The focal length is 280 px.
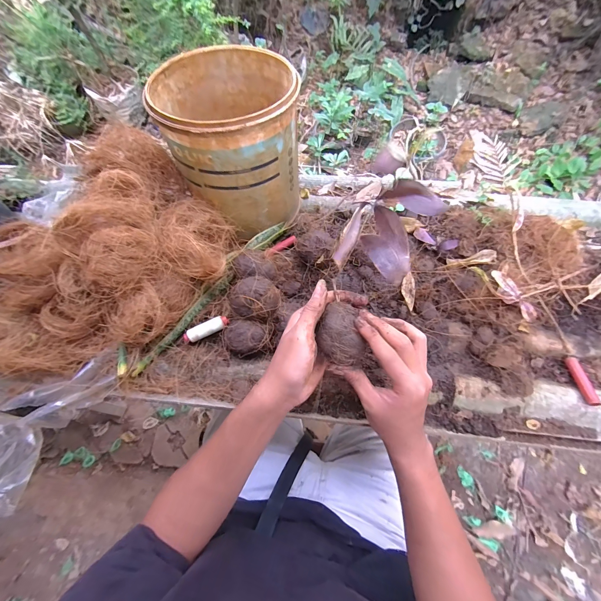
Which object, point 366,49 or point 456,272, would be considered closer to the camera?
point 456,272

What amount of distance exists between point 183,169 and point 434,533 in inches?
19.54

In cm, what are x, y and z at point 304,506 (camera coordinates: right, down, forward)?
(0.6, 31.7, 43.5)

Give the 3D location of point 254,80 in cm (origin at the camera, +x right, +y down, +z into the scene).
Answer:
(-6.6, -31.9, 41.0)

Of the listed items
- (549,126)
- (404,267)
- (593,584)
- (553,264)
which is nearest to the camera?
(404,267)

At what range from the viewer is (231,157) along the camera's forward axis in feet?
1.09

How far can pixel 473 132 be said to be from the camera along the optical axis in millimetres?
1930

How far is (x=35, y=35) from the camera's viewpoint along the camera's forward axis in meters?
1.77

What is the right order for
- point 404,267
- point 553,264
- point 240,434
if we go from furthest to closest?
point 553,264 → point 404,267 → point 240,434

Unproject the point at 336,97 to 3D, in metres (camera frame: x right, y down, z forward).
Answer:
(0.213, -1.192, 1.661)

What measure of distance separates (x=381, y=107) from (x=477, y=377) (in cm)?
192.7

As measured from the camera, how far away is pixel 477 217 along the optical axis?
0.43m

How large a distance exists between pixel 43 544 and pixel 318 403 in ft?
3.69

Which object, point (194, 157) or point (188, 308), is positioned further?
point (188, 308)

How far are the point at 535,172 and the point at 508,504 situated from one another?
1.85 meters

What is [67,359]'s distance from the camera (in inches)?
13.89

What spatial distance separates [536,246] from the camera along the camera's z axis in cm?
39.9

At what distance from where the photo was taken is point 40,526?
88.3 cm

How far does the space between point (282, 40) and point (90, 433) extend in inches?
108.46

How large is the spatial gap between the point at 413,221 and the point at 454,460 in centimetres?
89.4

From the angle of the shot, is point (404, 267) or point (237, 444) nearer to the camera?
point (237, 444)

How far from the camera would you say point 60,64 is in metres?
1.82

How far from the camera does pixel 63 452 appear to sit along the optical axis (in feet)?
3.14
